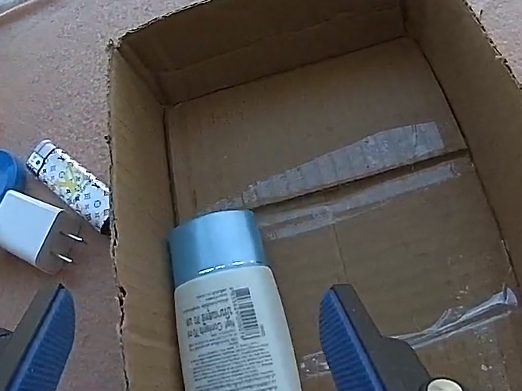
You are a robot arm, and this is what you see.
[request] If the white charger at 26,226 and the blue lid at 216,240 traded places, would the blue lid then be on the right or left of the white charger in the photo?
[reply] left
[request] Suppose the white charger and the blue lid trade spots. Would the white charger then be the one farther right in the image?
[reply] yes
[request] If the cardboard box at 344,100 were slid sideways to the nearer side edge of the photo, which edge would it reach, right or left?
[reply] right
